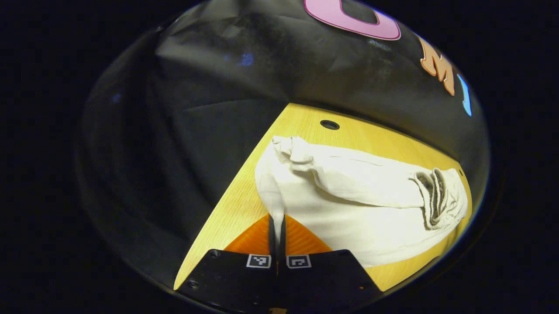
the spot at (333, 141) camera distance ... 30.2 centimetres
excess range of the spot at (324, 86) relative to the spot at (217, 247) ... 23.1 centimetres
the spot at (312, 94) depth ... 39.2 centimetres
